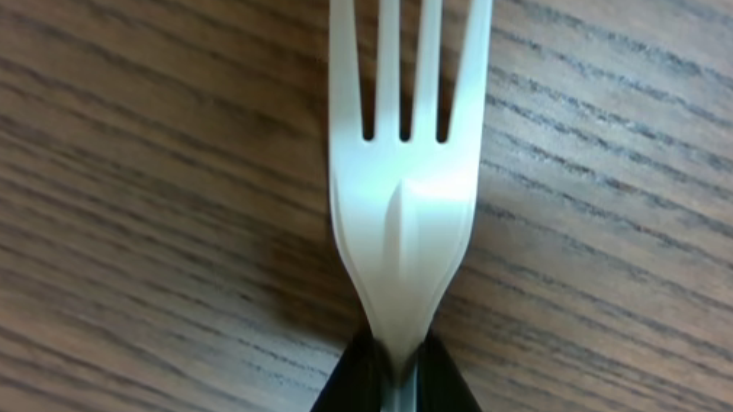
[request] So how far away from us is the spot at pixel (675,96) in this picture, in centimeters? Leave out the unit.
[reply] 8.0
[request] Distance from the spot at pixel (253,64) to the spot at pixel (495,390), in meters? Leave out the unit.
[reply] 0.082
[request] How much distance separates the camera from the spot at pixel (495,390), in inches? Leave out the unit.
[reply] 3.9
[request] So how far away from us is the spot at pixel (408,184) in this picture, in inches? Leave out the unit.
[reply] 3.3
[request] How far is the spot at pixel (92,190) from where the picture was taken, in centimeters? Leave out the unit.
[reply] 9.4
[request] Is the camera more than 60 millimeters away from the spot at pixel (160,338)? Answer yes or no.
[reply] Yes.
